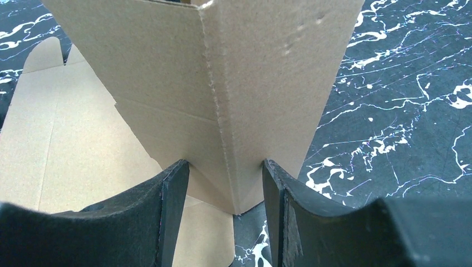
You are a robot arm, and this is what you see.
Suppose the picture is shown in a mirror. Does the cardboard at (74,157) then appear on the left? no
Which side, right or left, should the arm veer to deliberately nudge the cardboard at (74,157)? left
